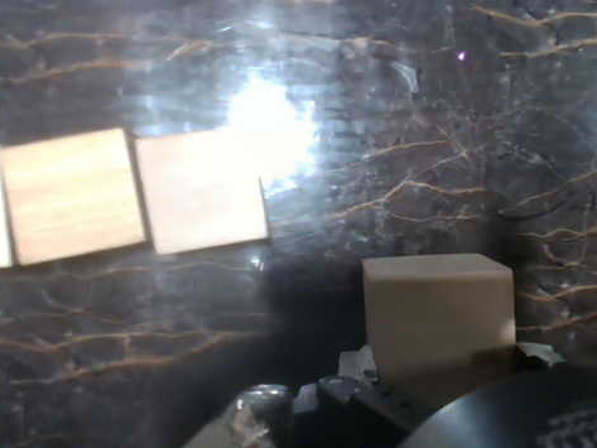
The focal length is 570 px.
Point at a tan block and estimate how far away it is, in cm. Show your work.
Position in the image: (203, 200)
Edge pixels: (144, 198), (257, 179)
Span in the image = sqrt((257 - 144)**2 + (198 - 179)**2) = 115 px
Actual span ~ 4.7 cm
Distance = focal length * actual span / span in the image = 570 * 4.7 / 115 = 23.3 cm
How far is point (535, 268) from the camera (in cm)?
31.0
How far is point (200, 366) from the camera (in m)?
0.29
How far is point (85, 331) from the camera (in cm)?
28.3
